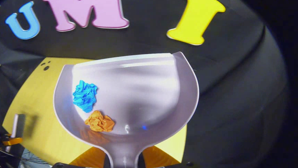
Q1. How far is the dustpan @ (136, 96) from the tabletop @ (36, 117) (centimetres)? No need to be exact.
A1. about 59 centimetres

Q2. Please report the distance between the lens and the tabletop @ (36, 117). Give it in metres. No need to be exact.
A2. about 0.32 metres

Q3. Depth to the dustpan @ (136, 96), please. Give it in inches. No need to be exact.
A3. about 7 inches

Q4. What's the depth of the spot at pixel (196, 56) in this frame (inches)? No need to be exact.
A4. about 17 inches

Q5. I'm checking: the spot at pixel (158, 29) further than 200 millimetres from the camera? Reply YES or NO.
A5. YES

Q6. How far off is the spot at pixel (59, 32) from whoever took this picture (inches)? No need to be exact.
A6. about 15 inches

